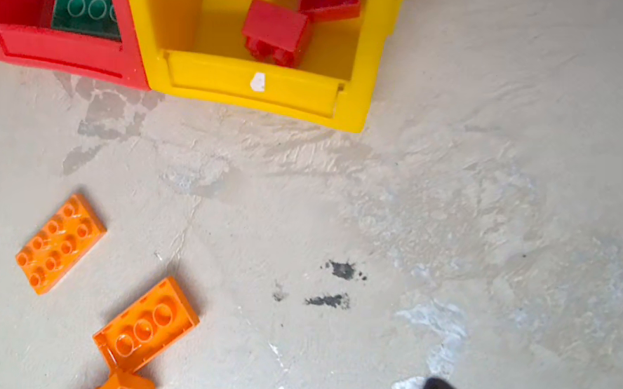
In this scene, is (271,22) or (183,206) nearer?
(271,22)

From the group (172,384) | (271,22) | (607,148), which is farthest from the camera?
(172,384)

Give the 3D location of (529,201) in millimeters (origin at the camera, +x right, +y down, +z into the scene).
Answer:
(101, 1, 274)

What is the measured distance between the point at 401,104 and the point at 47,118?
0.231 meters

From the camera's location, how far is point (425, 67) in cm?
27.6

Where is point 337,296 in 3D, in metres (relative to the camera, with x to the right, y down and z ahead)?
(0.010, 0.052, 0.283)

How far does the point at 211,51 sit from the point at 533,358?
0.225m

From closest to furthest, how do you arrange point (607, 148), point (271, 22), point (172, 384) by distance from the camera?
point (271, 22)
point (607, 148)
point (172, 384)

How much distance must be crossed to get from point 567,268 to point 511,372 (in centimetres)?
5.5

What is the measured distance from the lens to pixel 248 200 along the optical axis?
28.6cm

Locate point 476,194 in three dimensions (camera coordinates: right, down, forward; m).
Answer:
(0.079, -0.002, 0.276)

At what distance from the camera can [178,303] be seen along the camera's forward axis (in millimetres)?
278

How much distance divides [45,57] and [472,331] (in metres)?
0.281

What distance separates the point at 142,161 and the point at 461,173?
0.183m

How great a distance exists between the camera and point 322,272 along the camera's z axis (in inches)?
11.15

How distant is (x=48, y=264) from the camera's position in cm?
28.7

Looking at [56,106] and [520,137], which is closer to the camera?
[520,137]

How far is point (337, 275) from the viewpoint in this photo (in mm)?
283

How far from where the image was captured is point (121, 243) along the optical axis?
294 mm

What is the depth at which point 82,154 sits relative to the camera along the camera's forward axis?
296 mm

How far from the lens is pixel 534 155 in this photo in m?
0.273

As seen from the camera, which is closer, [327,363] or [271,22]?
[271,22]
